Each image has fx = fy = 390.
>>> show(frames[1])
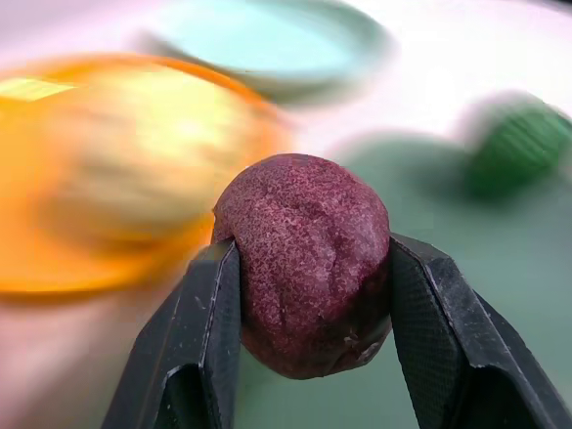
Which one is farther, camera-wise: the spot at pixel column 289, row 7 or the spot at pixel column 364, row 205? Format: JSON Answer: {"value": "spot at pixel column 289, row 7"}
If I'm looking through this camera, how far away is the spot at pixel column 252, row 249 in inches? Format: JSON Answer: {"value_in": 3.7}
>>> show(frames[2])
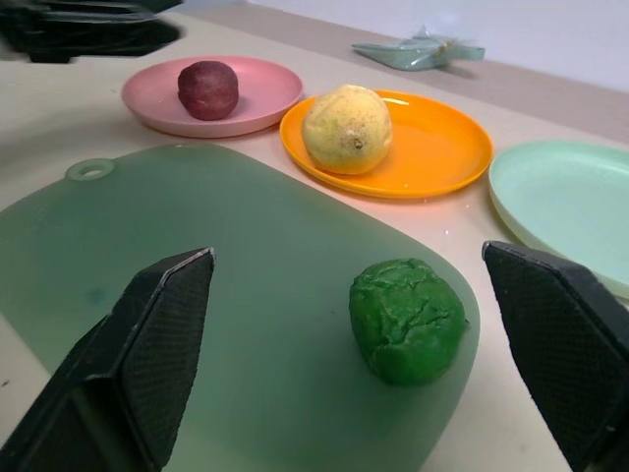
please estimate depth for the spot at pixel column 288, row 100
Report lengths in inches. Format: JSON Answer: {"value_in": 17.1}
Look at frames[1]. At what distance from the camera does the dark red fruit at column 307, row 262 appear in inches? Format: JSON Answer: {"value_in": 3.5}
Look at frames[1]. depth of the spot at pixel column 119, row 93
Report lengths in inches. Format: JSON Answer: {"value_in": 5.7}
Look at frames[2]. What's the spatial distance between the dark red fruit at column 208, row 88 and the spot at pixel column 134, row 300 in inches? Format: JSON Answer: {"value_in": 14.1}
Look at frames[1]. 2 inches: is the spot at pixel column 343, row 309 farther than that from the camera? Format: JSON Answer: {"value": true}
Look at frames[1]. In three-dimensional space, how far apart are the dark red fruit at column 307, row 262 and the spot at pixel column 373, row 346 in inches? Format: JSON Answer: {"value_in": 1.1}
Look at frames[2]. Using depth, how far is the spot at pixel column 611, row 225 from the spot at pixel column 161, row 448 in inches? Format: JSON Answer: {"value_in": 14.0}
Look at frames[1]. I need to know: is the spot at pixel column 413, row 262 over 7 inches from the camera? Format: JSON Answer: {"value": false}
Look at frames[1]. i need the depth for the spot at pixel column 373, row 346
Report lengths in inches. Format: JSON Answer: {"value_in": 3.8}
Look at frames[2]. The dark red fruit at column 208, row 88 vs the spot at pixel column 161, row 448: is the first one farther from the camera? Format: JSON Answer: {"value": true}
